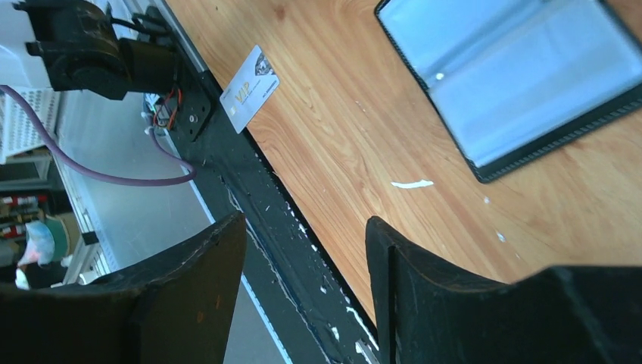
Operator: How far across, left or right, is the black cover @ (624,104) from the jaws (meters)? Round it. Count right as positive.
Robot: 0.17
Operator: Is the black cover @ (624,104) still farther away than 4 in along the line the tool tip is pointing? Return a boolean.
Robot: false
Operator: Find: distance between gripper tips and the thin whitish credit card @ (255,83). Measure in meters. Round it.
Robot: 0.24
